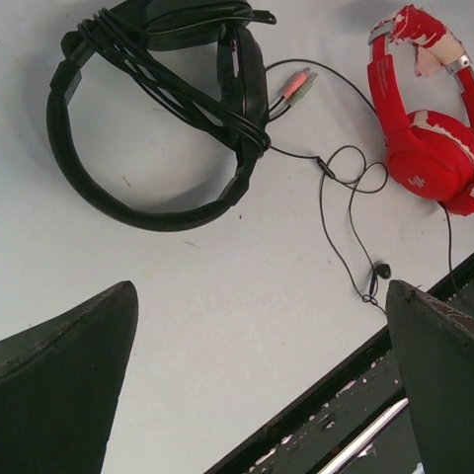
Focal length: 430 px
> Asked which side of the red headphones at (450,163) the black headphones at (160,25) is on, which answer would be the truth, right or left?
left
> If you're looking at the red headphones at (450,163) in the image and want to look at the black headphones at (160,25) next, which way do you shift your gaze, right or left?
left
